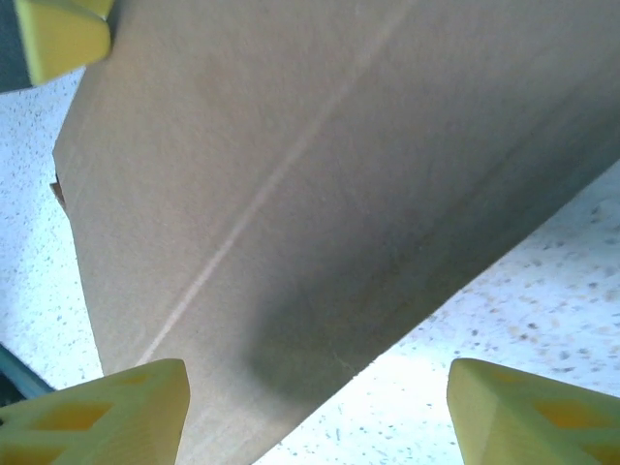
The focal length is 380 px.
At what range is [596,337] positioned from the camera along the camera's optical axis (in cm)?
13.4

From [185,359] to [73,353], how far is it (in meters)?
0.260

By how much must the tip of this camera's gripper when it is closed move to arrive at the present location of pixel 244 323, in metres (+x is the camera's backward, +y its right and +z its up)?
(-0.017, -0.021, 0.009)

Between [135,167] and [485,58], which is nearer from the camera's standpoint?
[485,58]

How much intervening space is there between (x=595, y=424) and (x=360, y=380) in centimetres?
12.7

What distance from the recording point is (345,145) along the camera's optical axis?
9.2cm

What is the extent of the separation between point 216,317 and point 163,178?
0.058 metres

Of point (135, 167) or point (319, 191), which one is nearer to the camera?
point (319, 191)

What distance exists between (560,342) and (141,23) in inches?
8.31

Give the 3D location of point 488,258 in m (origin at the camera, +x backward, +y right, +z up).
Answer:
(-0.073, 0.034, -0.004)

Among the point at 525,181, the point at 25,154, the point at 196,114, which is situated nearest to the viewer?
the point at 525,181

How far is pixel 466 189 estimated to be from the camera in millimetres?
75

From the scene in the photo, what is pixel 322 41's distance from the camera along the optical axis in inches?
3.86

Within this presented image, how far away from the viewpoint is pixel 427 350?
0.166 m

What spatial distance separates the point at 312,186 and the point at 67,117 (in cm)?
18.1

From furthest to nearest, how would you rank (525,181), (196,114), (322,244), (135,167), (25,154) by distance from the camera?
(25,154) > (135,167) > (196,114) > (322,244) > (525,181)

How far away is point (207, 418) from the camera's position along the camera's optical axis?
120 millimetres

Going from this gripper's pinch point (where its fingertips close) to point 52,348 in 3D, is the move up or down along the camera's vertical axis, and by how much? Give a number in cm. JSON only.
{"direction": "down", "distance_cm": 6.6}

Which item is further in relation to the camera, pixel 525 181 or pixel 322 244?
pixel 322 244

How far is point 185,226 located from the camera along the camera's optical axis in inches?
5.10

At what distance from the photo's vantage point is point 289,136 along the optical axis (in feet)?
0.338

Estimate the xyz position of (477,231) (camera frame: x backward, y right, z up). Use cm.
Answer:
(-7.4, 3.2, 0.1)

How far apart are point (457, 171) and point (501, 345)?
0.104 metres

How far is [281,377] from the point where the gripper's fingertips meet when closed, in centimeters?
1.4

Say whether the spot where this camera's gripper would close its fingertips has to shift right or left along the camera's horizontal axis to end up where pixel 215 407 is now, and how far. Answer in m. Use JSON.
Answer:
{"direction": "left", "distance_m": 0.031}

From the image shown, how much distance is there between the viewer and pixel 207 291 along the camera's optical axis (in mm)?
120

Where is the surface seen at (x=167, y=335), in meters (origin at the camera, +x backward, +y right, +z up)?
(-0.132, -0.050, -0.035)
